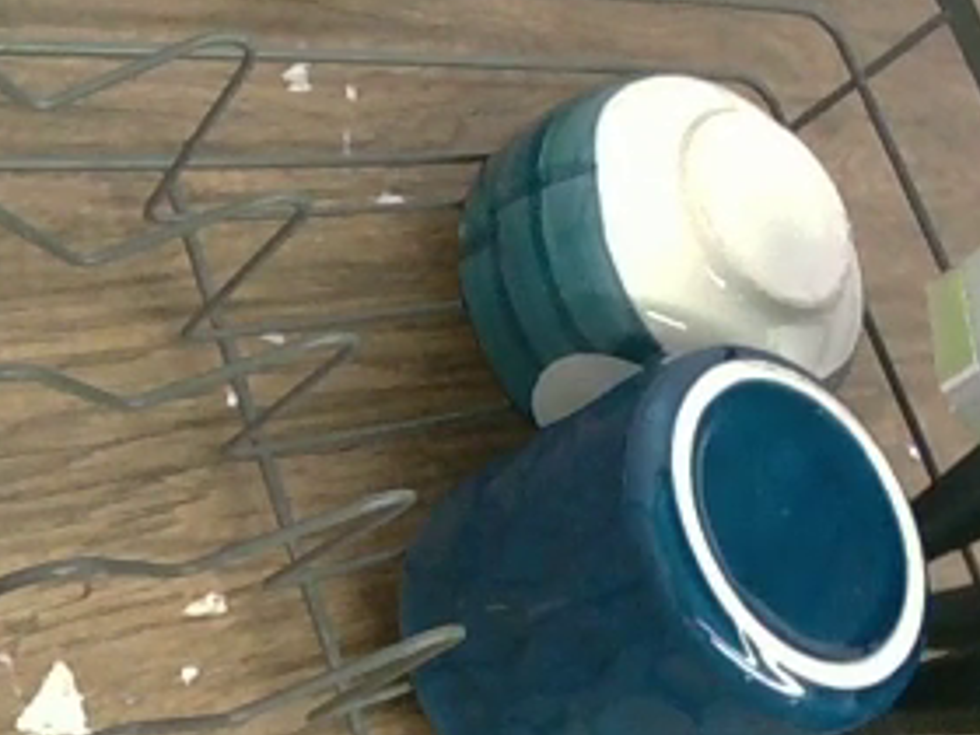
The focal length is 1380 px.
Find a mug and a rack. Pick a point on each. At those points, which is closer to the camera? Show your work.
Mug: pixel (680, 579), depth ~ 25.3 cm
Rack: pixel (222, 194), depth ~ 36.0 cm
Compare the depths: 25.3 < 36.0
Answer: mug
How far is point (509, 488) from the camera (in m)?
0.29
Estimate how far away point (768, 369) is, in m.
0.28
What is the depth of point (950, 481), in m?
0.32
